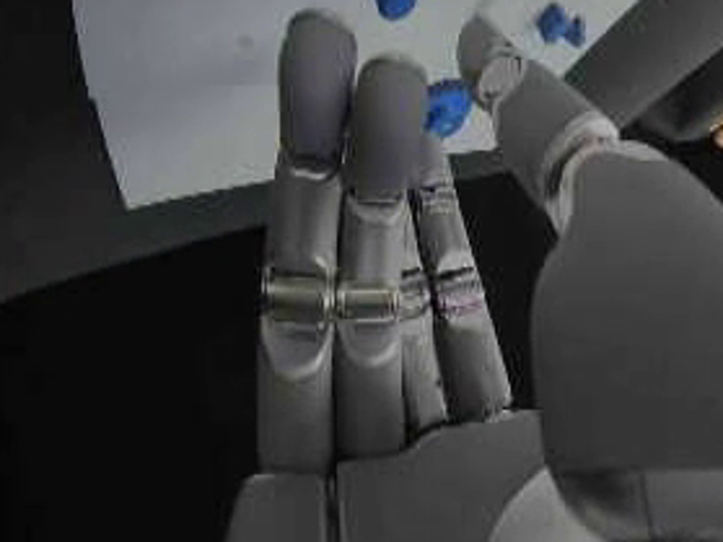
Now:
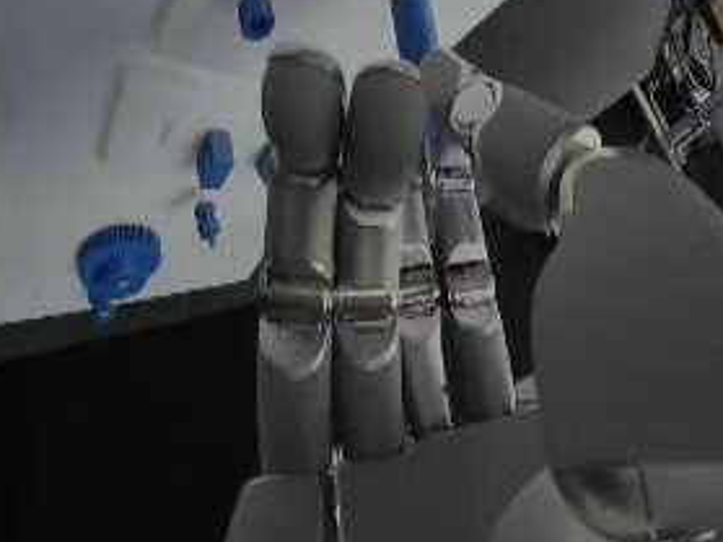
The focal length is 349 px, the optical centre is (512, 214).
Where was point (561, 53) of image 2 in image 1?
out of view
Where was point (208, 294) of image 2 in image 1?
[456, 162]
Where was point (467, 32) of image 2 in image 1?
out of view
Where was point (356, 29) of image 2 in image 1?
out of view
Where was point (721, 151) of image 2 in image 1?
out of view
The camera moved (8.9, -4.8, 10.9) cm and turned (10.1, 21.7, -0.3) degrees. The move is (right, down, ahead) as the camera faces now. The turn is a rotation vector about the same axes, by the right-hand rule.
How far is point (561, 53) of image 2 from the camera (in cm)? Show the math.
In image 1: out of view, so can't triangulate
Depth ≈ 33.2 cm
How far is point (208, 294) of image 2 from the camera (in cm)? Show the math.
In image 1: (456, 162)
Lens distortion: too large to triangulate
Depth ≈ 28.2 cm
